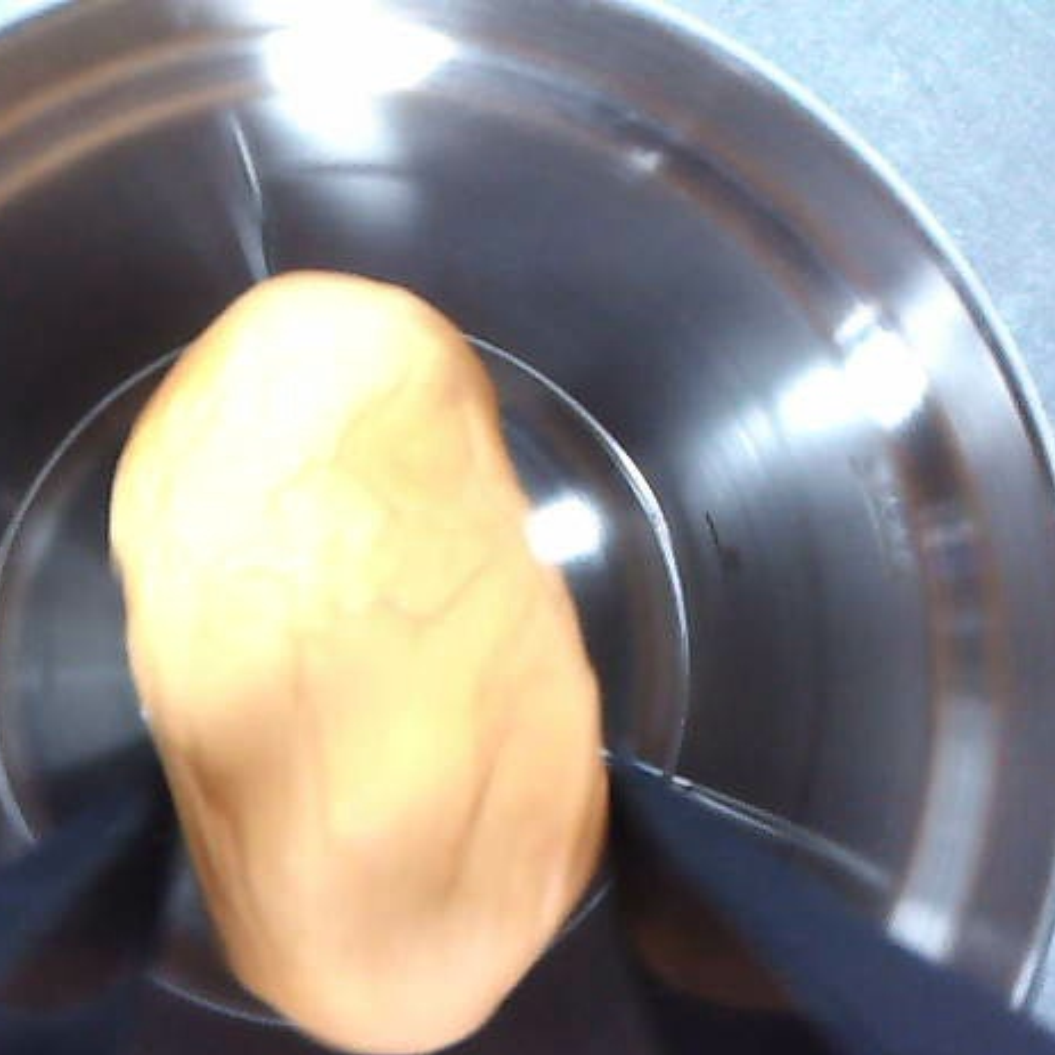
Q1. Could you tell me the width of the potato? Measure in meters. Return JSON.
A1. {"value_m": 0.043}

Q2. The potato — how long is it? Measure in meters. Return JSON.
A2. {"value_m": 0.074}

